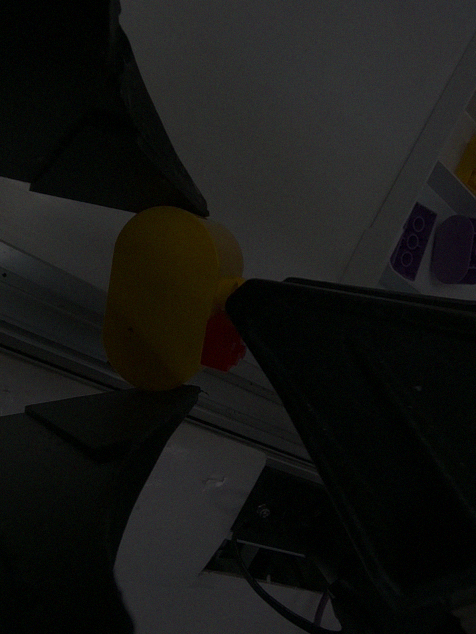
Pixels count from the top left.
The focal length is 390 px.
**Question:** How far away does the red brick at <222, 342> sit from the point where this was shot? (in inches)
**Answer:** 5 inches

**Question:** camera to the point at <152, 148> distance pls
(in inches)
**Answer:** 4 inches

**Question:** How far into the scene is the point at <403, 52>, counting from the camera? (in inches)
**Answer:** 13 inches

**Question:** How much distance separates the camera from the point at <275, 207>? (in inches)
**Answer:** 12 inches

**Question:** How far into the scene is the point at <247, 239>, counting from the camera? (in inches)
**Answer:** 12 inches

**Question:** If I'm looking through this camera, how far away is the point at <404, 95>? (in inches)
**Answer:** 13 inches

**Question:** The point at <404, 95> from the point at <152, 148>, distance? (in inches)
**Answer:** 13 inches

